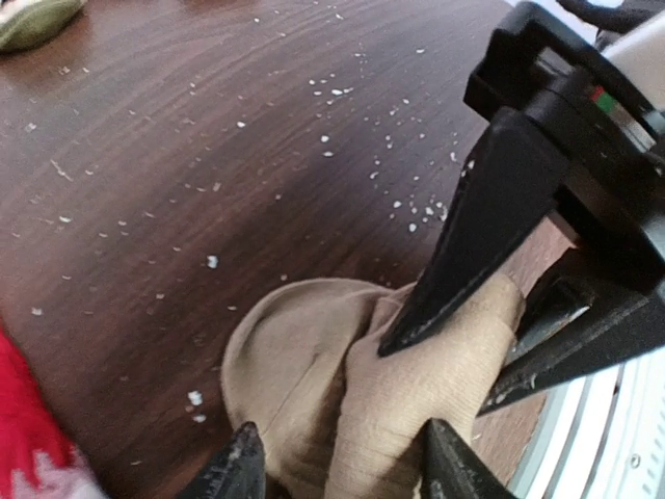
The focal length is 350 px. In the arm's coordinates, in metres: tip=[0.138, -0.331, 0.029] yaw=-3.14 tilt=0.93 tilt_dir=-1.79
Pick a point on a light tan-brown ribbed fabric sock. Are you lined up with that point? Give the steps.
Light tan-brown ribbed fabric sock: at (285, 369)
Going straight down, the gripper lands at: (345, 438)
Offset right in the image ≈ -0.017 m
Offset up in the image ≈ 0.021 m
Image right, in the arm's axes = (cos(yaw), sin(yaw)) = (cos(-3.14), sin(-3.14)) = (-1.000, -0.002)
Image up, in the arm's axes = (-sin(yaw), cos(yaw)) = (0.002, -1.000)
Move = offset right × image right + offset up × image up = -0.017 × (-1.000, -0.002) + 0.021 × (0.002, -1.000) = (0.017, -0.021) m
New position = tip + move = (0.138, -0.331) + (0.017, -0.021) = (0.155, -0.352) m
Length of the move = √(0.017² + (-0.021)²) = 0.027 m
Lined up (within 0.02 m)? 0.027 ≥ 0.02, so no
